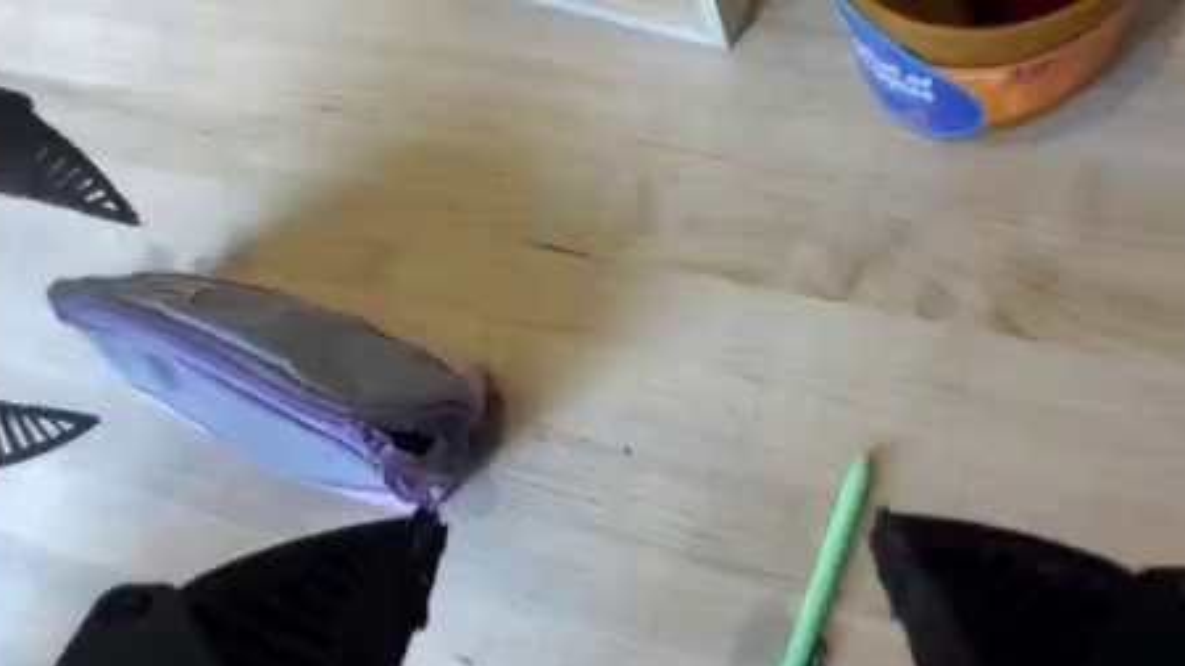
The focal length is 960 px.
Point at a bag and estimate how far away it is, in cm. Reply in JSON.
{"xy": [269, 383], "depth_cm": 41.4}
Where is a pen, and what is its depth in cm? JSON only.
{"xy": [817, 606], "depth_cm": 42.4}
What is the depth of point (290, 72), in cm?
56.6
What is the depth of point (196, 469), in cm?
52.9
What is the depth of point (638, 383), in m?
0.47
